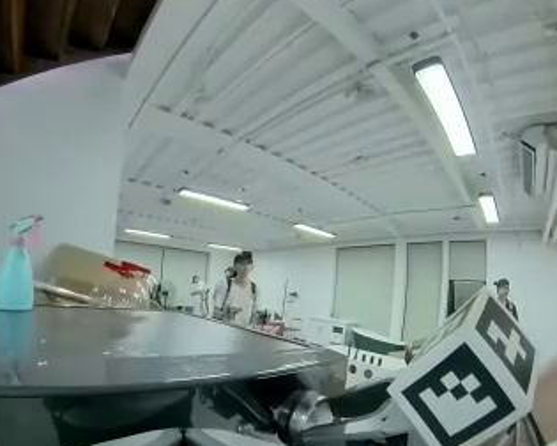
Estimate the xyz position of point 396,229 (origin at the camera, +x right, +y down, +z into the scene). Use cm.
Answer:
(227.1, 5.3, 537.2)

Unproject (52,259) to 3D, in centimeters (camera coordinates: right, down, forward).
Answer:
(-120.2, 13.2, 110.1)

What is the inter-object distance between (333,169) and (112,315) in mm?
3676

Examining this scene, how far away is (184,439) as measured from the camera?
7.6cm

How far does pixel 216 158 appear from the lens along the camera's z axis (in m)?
3.517

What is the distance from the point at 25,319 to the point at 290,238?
5389 mm

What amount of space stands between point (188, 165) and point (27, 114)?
2553 mm

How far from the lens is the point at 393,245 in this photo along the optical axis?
5434 mm

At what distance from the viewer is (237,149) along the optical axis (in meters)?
3.217

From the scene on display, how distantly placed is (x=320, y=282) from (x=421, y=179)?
2612 millimetres

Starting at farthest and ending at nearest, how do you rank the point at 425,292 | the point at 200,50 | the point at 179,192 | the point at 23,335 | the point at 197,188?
the point at 425,292
the point at 197,188
the point at 179,192
the point at 200,50
the point at 23,335

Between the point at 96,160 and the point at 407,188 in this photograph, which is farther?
the point at 407,188

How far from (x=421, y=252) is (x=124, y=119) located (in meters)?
5.386

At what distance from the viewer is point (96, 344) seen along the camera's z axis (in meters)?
0.209

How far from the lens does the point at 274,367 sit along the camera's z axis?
9.32 inches

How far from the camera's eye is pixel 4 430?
6.5 centimetres

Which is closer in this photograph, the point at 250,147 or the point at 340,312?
the point at 250,147

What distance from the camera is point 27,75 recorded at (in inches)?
42.80

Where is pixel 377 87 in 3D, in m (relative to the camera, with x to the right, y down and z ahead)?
(0.848, -1.123, 2.306)

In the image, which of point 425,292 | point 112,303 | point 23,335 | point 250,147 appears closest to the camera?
point 23,335

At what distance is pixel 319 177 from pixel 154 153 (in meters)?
2.294

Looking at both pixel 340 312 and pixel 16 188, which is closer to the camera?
pixel 16 188

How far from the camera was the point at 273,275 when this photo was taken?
5703 millimetres
